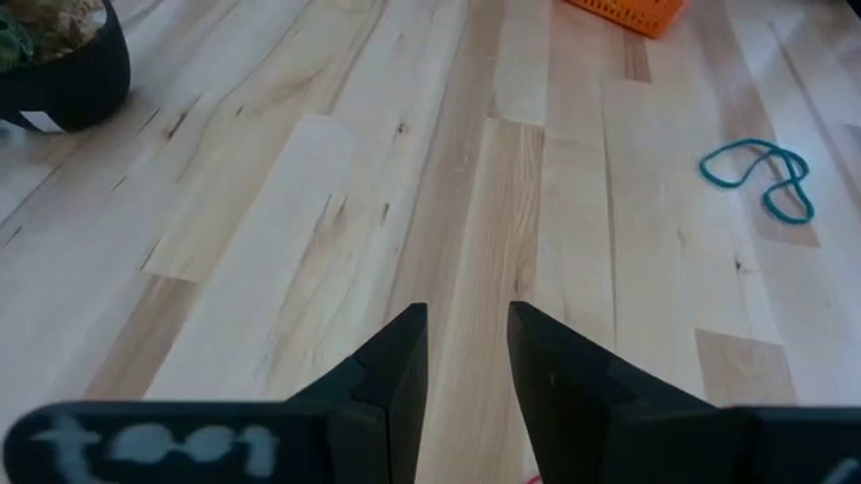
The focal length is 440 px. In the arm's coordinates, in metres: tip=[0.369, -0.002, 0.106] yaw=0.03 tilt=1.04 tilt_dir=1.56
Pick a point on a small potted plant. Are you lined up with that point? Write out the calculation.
Small potted plant: at (63, 51)
Going straight down, the gripper lands at: (439, 443)
Gap right in the image ≈ -0.224 m
Gap up in the image ≈ 0.194 m
Image right, in the arm's axes = (cos(yaw), sin(yaw)) = (cos(0.03), sin(0.03)) = (1.000, 0.030)
Image up, in the arm's axes = (-sin(yaw), cos(yaw)) = (-0.030, 1.000)
Move = gap right × image right + gap up × image up = -0.224 × (1.000, 0.030) + 0.194 × (-0.030, 1.000) = (-0.230, 0.187) m
Goal = tip + move = (0.369, -0.002) + (-0.230, 0.187) = (0.139, 0.185) m
Distance to move = √((-0.230)² + 0.187²) = 0.296 m
Lined up (within 0.02 m)? 0.296 ≥ 0.02, so no
